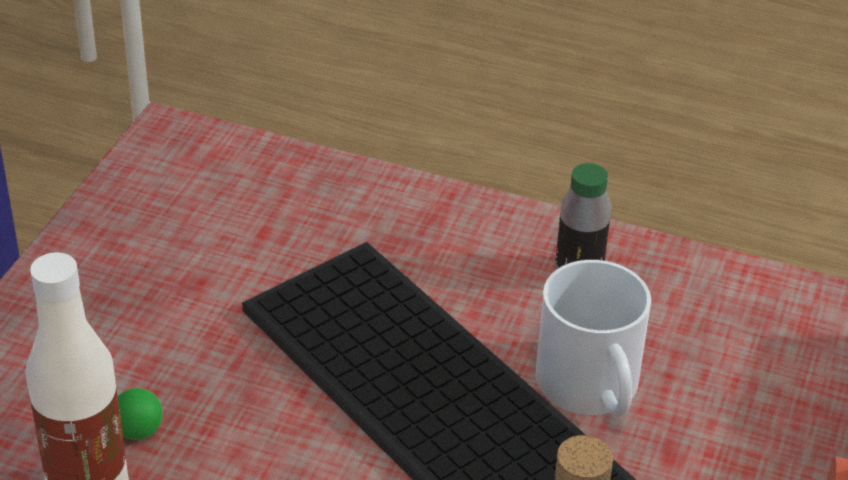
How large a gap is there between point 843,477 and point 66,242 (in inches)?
29.39

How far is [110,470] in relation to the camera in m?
1.232

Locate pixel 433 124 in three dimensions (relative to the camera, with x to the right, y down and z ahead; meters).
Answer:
(0.016, -0.198, 2.927)

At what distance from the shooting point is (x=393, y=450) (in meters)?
1.306

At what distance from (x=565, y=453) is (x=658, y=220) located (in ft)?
6.094

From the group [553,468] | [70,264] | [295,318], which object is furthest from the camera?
[295,318]

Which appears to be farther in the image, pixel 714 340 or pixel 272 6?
pixel 272 6

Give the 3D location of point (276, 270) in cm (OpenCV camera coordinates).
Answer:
(-12.7, 2.6, 147.5)

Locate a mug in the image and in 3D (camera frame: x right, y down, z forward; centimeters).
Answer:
(588,355), at (12.7, 8.9, 131.3)

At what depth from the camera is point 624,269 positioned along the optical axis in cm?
135.2

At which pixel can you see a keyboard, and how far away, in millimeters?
(412, 373), 1362 millimeters

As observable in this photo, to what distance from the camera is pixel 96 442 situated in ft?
3.951

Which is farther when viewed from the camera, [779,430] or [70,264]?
[779,430]

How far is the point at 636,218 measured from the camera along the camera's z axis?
2752 mm

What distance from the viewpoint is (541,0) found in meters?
3.226

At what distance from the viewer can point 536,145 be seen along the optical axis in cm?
289.0

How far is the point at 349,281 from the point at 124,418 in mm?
242

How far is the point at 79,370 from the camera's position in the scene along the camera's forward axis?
1163 mm

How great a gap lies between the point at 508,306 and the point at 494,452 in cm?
18.2
